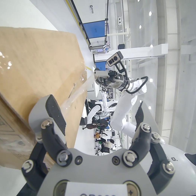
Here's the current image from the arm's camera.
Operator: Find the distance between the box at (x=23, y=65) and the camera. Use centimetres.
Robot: around 8 cm
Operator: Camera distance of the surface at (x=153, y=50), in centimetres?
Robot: around 544 cm
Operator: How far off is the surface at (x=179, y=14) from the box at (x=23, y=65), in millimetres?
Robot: around 7727 mm
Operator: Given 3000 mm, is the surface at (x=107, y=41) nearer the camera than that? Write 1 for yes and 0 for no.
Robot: 0
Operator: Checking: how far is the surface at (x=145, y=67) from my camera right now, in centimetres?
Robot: around 610 cm
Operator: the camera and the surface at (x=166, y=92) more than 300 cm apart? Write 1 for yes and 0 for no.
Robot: 1
